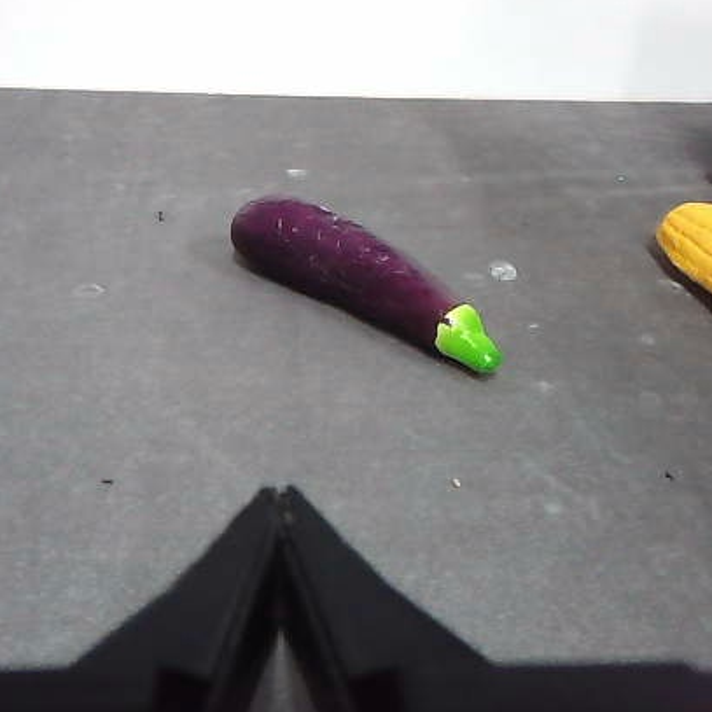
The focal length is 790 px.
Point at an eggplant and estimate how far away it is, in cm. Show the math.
Location: (301, 245)
Edge pixels: (355, 315), (388, 246)
Apparent size = √((388 - 355)² + (315 - 246)²) = 76 px
Actual size ≈ 3.9 cm
Distance = focal length · actual size / apparent size = 790 · 3.9 / 76 = 40.5 cm
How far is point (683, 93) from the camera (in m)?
0.751
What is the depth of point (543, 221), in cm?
51.1
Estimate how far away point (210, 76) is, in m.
0.716
